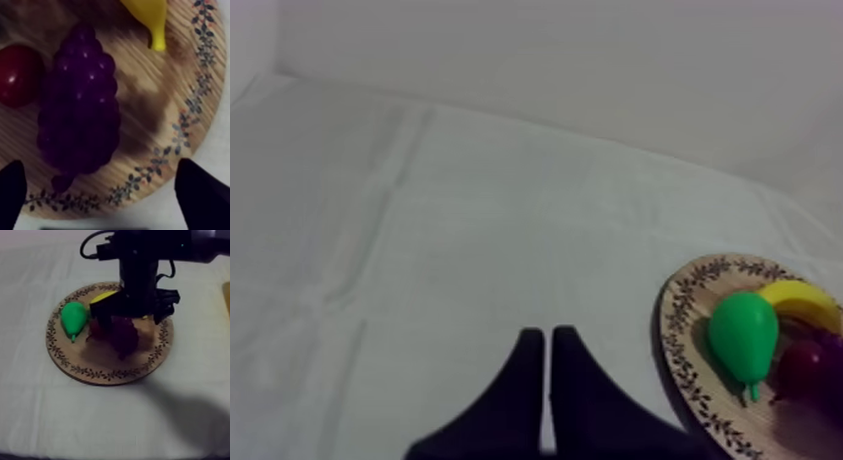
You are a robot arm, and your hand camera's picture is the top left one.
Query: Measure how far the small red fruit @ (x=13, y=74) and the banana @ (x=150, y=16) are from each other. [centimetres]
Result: Somewhere around 10.7 centimetres.
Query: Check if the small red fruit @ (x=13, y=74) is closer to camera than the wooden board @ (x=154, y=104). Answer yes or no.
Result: yes
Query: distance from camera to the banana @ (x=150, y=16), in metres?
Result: Somewhere near 0.167 metres.
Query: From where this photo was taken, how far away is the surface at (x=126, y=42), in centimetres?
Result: Around 18.5 centimetres.
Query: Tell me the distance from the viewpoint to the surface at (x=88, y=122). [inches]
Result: 6.2 inches, roughly.
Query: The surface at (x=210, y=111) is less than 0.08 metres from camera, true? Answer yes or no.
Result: no
